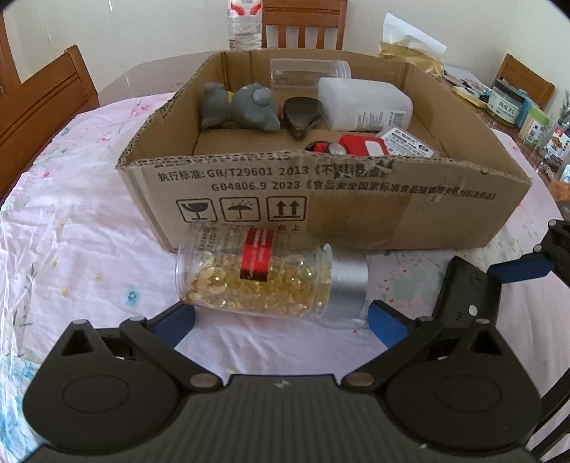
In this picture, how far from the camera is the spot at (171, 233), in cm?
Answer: About 15.4 centimetres.
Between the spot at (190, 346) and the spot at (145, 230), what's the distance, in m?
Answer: I'd say 0.096 metres.
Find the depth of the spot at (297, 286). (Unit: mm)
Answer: Depth: 119 millimetres.
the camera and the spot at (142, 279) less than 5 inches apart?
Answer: No.
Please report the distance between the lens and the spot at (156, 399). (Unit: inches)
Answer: 1.9 inches from the camera.
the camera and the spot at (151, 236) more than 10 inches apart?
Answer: No.
